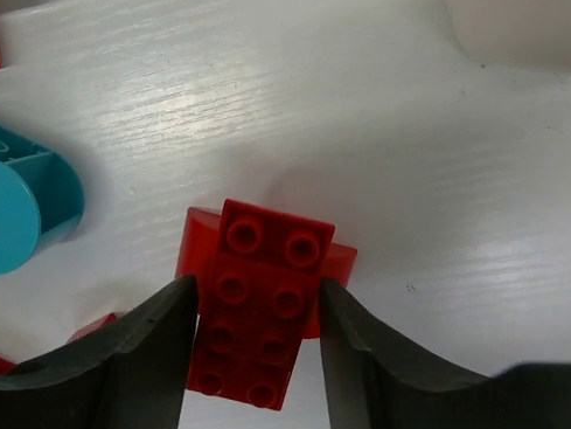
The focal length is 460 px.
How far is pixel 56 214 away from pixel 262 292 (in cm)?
7.5

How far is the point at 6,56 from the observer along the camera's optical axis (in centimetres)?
15.3

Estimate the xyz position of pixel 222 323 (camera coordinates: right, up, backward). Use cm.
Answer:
(-1.8, -3.1, -13.1)

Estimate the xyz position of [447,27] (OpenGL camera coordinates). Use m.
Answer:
(0.051, 0.059, -0.148)

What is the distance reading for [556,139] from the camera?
0.511 ft

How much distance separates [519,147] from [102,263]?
0.155m

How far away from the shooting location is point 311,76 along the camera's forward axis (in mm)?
153

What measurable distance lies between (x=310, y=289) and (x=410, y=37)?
0.087 meters

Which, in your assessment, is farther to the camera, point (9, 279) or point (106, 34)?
point (9, 279)

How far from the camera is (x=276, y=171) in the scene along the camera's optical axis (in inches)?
6.34

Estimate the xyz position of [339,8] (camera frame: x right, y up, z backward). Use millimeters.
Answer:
(17, 65, -148)

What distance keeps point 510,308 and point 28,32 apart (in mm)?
196

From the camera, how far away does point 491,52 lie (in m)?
0.126

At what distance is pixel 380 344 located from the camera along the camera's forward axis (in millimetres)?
89

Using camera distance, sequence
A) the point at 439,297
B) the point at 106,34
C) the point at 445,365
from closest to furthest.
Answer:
the point at 445,365 → the point at 106,34 → the point at 439,297

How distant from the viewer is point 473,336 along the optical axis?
17.5 cm

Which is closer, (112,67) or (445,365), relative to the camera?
(445,365)

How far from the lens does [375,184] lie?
0.161 metres

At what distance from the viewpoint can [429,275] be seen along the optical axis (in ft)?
0.555

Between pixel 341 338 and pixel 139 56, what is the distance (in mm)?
114

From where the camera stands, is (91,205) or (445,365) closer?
(445,365)

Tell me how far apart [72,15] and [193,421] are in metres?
0.160

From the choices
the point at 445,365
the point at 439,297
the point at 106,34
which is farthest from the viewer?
the point at 439,297
